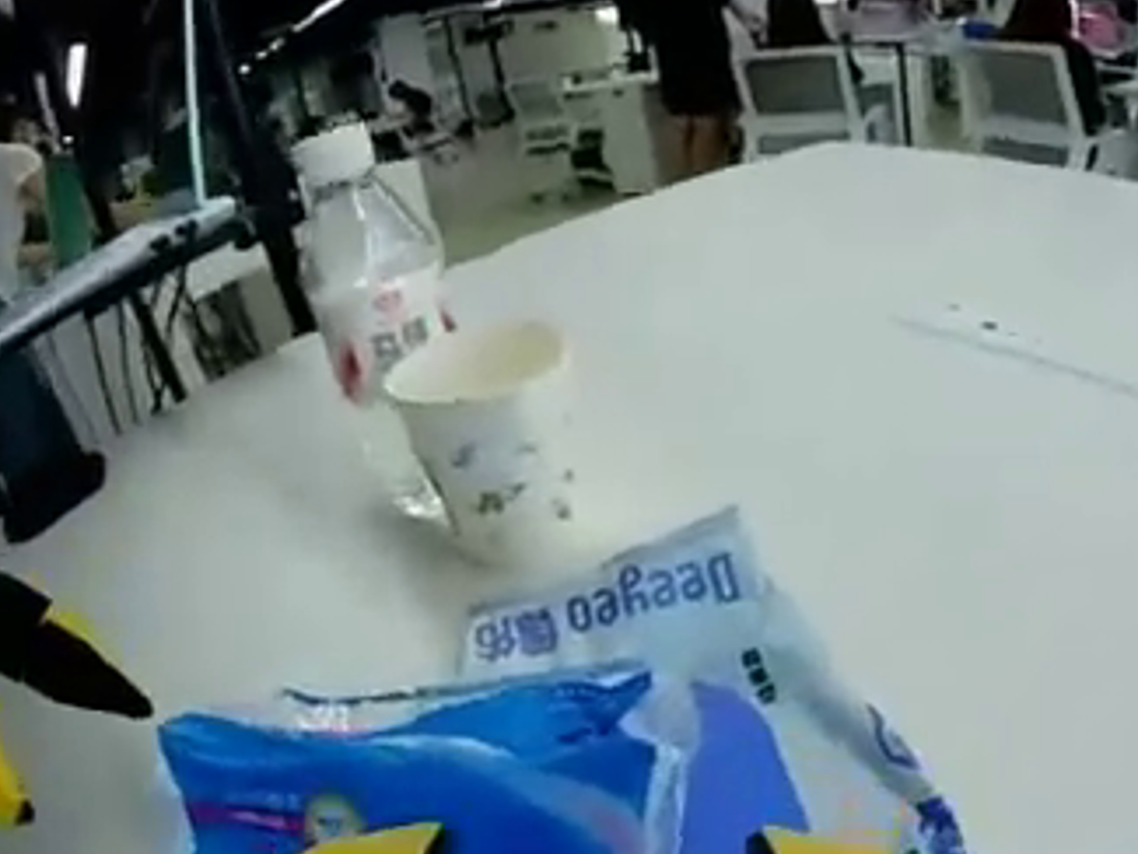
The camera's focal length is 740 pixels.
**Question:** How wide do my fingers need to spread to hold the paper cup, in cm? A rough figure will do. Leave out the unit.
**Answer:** 6

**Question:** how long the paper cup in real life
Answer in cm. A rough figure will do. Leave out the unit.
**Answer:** 10

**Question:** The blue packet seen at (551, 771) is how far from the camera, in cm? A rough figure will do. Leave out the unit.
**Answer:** 16

